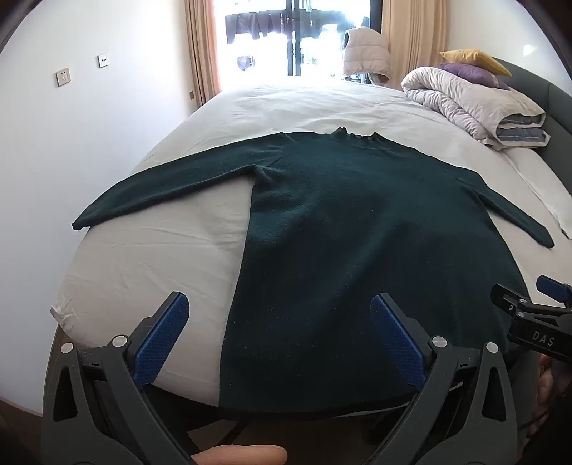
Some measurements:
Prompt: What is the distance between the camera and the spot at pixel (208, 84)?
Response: 192.2 cm

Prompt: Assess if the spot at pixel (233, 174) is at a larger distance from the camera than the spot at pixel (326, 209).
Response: yes

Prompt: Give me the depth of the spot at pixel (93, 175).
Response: 88.7 cm

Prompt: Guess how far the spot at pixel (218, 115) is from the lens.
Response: 60.6 cm

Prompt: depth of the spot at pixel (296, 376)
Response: 15.7 cm

